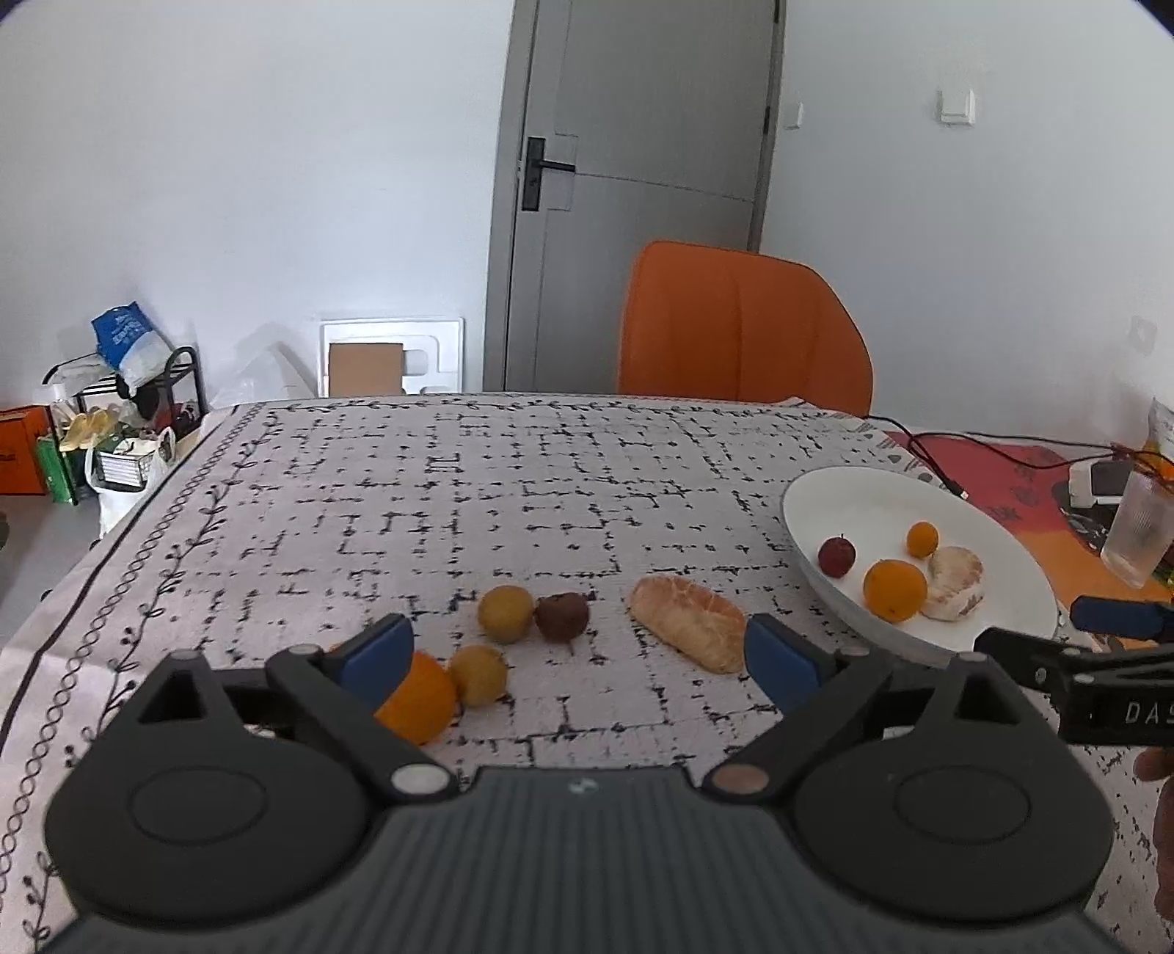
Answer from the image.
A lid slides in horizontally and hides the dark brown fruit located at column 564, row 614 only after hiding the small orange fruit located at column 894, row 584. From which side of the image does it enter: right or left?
right
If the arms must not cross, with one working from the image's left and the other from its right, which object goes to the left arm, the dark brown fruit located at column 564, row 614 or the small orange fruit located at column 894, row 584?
the dark brown fruit
